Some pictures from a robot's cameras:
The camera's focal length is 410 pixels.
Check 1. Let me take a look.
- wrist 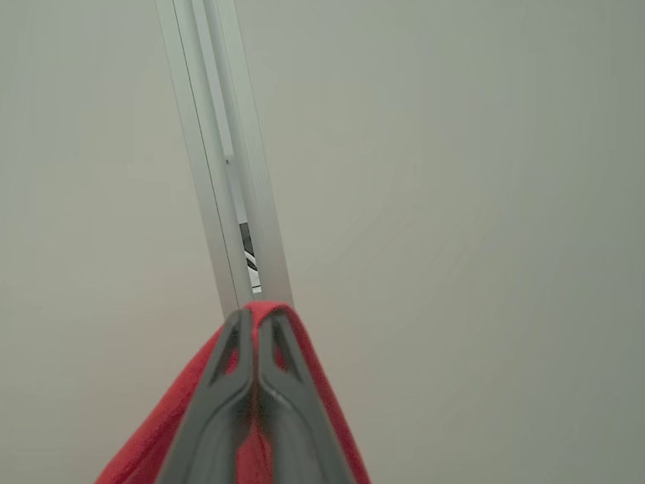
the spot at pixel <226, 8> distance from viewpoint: 16.8 inches
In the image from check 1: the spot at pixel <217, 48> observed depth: 16.9 inches
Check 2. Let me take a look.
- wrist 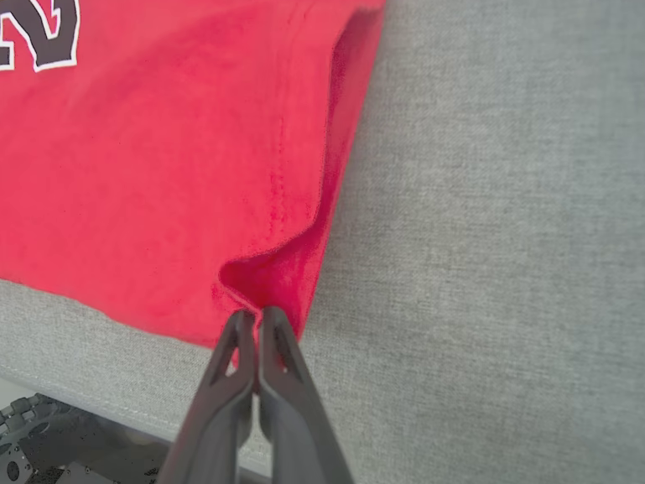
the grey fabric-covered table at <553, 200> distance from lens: 5.2 inches
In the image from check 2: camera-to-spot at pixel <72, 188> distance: 6.2 inches
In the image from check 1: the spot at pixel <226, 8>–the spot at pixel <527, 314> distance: 17.1 inches
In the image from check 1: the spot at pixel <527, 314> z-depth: 17.2 inches
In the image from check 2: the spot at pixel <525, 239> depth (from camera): 5.2 inches
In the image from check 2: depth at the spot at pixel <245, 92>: 5.6 inches
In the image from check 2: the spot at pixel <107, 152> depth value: 6.1 inches
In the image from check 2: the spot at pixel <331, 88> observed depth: 5.3 inches
